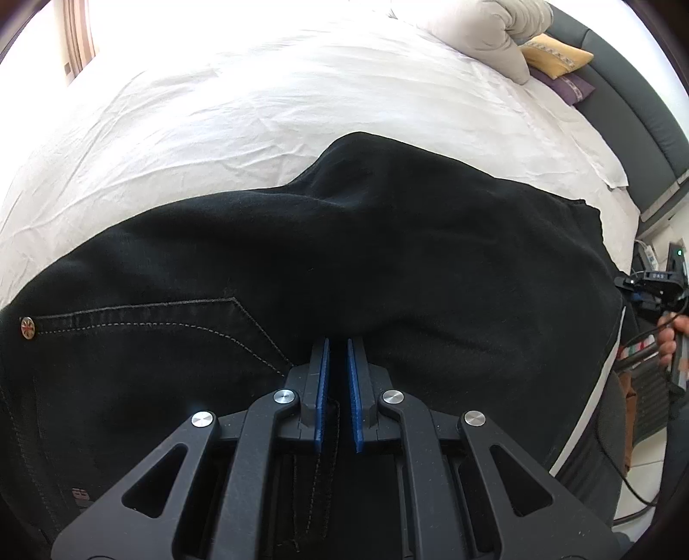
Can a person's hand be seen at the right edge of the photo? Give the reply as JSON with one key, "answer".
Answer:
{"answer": "yes"}
Along the viewing direction, how far away is the white bed at (259, 108)?
Answer:
19.7 centimetres
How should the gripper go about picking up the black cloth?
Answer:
Pinch a fold gently and lift slowly.
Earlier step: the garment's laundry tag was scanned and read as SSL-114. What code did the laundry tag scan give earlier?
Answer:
The laundry tag was read as SSL-114.
what's the gap in depth from the surface at (240, 471) to the surface at (353, 73)
Answer:
23.2 centimetres
Camera-to-surface at (259, 385) range?
Answer:
11.0 centimetres
I need to know which of the surface at (228, 246) and the surface at (432, 119) is farther from the camera.
Answer:
the surface at (432, 119)
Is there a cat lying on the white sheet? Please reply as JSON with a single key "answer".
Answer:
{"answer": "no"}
